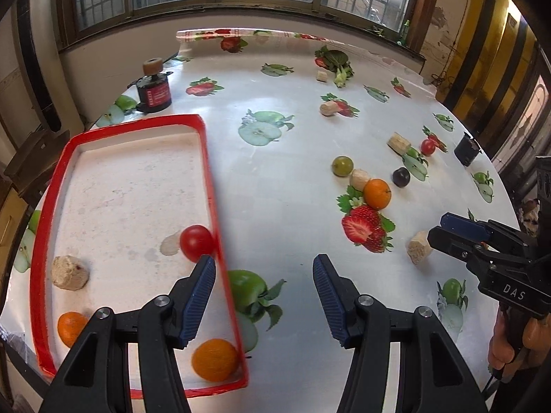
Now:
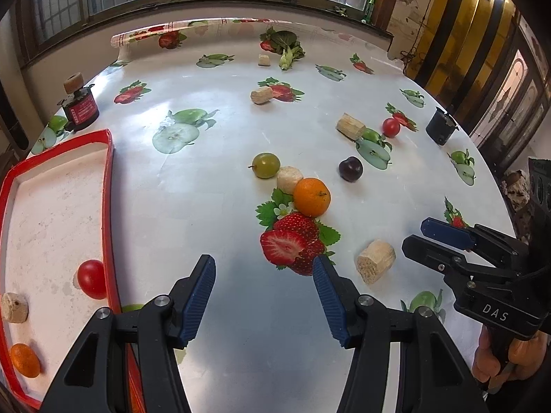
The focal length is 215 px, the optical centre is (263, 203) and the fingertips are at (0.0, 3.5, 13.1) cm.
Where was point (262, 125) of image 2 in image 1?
[332, 134]
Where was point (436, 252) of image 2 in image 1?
[459, 241]
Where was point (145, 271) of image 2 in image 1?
[247, 241]
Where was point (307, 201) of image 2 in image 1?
[377, 196]
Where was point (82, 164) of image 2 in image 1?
[164, 142]
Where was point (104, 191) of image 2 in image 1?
[205, 167]
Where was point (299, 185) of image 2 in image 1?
[369, 183]
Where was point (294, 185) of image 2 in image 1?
[365, 183]
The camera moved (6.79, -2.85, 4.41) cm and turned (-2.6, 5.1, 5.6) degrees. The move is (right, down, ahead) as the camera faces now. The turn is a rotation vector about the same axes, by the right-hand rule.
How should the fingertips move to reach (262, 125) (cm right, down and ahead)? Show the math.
In image 1: (332, 134)
Lens distortion: too large to triangulate
Depth ≈ 26.6 cm
Right of the camera ≈ -0.2 cm
Down from the camera ≈ -10.2 cm
From the fingertips = (right, down, depth) - fingertips = (-0.2, -10.2, 26.6) - (0.0, 3.5, 13.1) = (-0.2, -13.7, 13.5) cm
Between the fingers? no
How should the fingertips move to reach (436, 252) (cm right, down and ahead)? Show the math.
In image 1: (459, 241)
Lens distortion: too large to triangulate
Depth ≈ 11.3 cm
Right of the camera ≈ 12.4 cm
Down from the camera ≈ 3.5 cm
From the fingertips = (right, down, depth) - fingertips = (12.4, 3.5, 11.3) - (0.0, 3.5, 13.1) = (12.4, 0.0, -1.8) cm
Between the fingers? no
